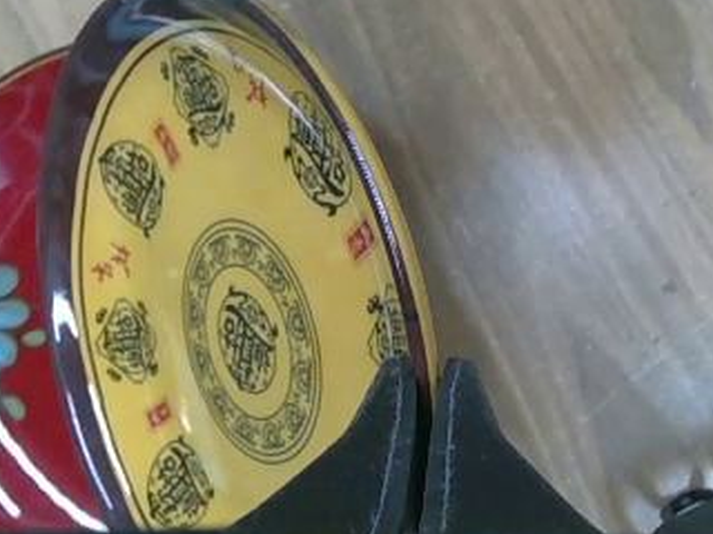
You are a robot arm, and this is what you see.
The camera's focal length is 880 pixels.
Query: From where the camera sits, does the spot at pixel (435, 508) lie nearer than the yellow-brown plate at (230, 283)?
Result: yes
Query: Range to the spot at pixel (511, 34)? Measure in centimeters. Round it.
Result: 27
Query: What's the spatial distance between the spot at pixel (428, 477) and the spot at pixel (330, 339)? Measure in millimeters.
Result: 83
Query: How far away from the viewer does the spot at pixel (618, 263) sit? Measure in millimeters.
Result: 258
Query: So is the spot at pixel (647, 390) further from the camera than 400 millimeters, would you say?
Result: no
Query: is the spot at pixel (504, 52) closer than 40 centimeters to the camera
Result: yes
